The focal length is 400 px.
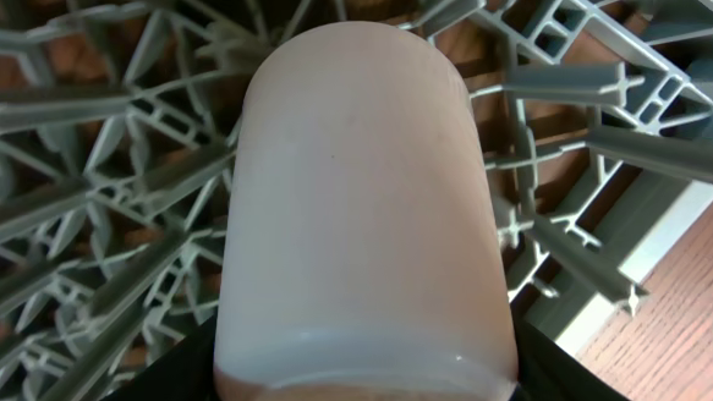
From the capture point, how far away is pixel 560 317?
220mm

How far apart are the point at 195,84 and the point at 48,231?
0.367ft

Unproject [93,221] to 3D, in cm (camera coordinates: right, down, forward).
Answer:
(-14.0, 1.1, 20.9)

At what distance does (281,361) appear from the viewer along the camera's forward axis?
66 mm

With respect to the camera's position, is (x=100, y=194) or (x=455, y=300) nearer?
(x=455, y=300)

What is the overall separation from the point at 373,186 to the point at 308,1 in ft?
0.435

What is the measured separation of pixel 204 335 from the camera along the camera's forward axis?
0.087 m

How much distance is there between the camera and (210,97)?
0.635 feet

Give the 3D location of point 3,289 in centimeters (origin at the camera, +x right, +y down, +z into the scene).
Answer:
(-17.0, 4.3, 18.9)

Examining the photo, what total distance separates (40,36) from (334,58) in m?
0.170

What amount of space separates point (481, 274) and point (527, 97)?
0.133 metres

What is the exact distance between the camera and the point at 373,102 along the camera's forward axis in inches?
3.44

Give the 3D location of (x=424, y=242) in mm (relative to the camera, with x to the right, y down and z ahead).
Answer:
(13, 8, 74)

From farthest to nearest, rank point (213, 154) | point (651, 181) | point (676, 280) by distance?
point (676, 280), point (651, 181), point (213, 154)

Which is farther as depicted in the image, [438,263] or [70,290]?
[70,290]

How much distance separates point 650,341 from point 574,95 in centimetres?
19.6

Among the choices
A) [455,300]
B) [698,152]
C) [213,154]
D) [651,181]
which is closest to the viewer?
[455,300]

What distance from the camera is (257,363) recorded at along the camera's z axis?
68 mm

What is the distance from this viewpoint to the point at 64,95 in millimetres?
158

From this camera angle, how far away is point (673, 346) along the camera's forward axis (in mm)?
260

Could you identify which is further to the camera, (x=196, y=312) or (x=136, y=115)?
(x=196, y=312)

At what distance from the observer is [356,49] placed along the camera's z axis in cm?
9.5

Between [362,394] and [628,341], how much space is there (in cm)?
26.4
